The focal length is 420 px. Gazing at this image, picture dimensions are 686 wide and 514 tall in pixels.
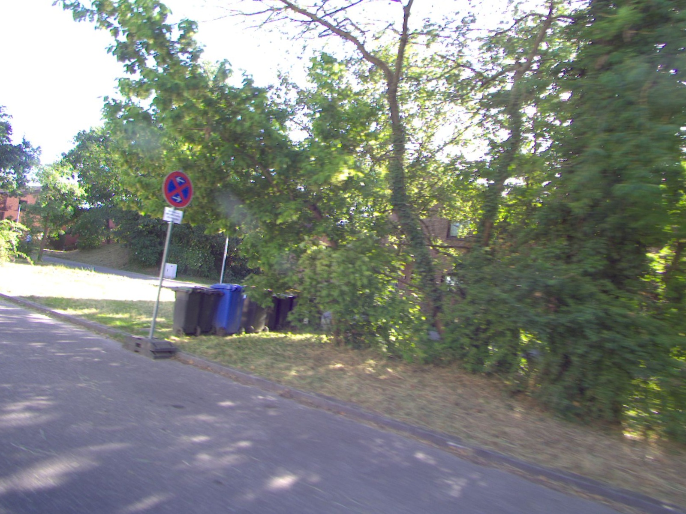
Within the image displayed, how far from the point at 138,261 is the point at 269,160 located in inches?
1022

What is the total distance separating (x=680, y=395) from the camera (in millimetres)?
5070

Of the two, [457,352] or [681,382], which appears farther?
[457,352]

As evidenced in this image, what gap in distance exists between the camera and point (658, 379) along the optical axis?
4638 millimetres

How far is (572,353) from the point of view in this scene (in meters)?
5.27

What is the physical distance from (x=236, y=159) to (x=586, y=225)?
18.2ft

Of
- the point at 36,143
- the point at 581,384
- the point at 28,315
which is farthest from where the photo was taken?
the point at 36,143

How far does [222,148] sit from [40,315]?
5.58 m

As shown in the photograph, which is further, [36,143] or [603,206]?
[36,143]

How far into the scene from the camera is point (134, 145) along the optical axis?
9.29 m

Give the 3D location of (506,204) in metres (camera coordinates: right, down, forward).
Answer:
(3.41, -1.05, 8.93)

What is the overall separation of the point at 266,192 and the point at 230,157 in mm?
1569

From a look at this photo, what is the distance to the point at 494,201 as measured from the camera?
24.3 ft

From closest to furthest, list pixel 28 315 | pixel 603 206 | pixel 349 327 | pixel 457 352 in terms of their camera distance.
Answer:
1. pixel 603 206
2. pixel 457 352
3. pixel 349 327
4. pixel 28 315

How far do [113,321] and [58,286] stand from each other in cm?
680

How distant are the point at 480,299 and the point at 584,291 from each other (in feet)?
4.18

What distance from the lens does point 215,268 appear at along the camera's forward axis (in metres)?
31.6

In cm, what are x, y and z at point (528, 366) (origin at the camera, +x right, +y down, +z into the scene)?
(294, 168, 673)

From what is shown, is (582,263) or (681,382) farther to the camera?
(582,263)

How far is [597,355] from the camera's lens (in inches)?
201

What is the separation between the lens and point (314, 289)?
7514 millimetres

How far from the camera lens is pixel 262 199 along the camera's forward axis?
8.40 m

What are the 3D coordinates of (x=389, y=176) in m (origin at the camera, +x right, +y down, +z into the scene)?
(0.96, -1.59, 8.78)
